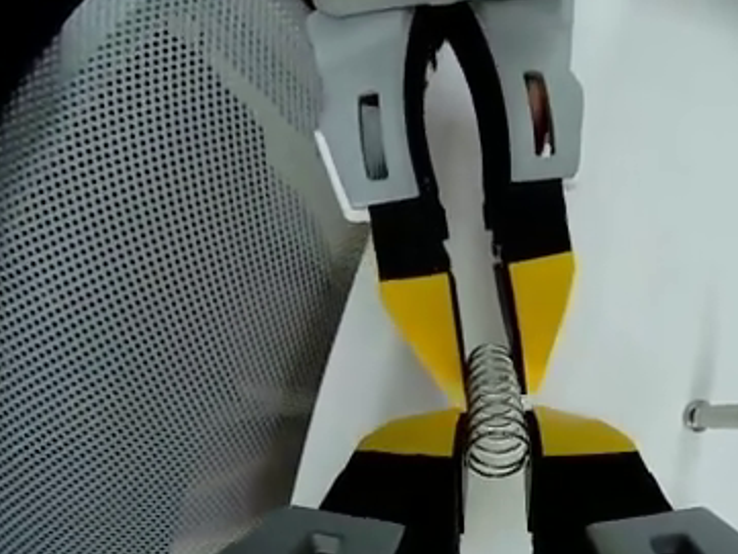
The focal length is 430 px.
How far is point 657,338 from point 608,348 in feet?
0.09

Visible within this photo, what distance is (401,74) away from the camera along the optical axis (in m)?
0.12

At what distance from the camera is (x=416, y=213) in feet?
0.40

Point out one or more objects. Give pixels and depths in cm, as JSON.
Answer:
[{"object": "spring", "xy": [499, 403], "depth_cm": 11.7}]

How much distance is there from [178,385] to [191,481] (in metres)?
0.06

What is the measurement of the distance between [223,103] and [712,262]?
0.861 feet

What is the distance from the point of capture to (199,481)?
0.21 meters

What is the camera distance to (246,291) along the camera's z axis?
0.22 m

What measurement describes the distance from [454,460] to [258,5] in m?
0.19

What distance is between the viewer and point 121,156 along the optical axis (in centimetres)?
15.5

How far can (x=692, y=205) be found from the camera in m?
0.19

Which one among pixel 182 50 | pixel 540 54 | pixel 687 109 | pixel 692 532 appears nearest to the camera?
pixel 692 532

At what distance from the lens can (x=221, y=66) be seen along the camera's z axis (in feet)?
0.56

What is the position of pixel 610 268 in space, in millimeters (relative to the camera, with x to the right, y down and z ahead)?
(122, -2, 198)

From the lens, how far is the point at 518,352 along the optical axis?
0.415ft

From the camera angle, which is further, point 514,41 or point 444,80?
point 444,80

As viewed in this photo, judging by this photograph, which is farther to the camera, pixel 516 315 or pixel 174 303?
pixel 174 303

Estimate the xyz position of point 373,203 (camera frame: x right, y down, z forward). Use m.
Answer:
(0.001, -0.021, 0.124)
